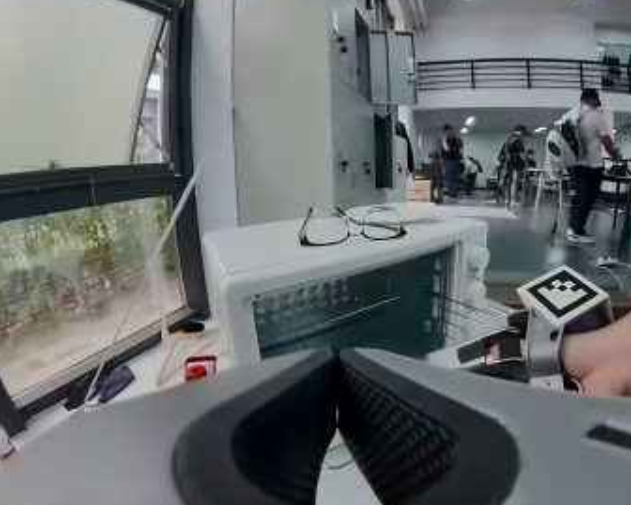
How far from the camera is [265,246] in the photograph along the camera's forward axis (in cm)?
36.6

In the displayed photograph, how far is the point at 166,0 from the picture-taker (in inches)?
33.20

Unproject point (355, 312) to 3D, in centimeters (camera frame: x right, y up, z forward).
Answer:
(9.0, -13.6, 63.3)

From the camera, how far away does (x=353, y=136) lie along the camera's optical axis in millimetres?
1061

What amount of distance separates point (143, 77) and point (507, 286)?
2.596 meters

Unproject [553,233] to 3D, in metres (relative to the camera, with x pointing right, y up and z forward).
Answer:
(2.761, 0.133, 2.696)

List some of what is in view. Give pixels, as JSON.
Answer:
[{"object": "large window", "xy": [61, 130]}]

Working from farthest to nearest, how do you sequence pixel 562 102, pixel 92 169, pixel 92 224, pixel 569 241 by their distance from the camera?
pixel 562 102 → pixel 569 241 → pixel 92 224 → pixel 92 169

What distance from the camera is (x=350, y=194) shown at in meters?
1.074

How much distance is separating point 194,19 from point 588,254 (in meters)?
3.453

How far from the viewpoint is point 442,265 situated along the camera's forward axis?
0.444 meters

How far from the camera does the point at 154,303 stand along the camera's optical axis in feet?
4.269

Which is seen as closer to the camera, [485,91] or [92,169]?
[92,169]

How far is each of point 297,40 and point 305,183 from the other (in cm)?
50.7

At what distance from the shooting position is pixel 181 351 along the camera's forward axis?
1.086 metres

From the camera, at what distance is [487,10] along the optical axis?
3.788 metres

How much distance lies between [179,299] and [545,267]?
2607 mm
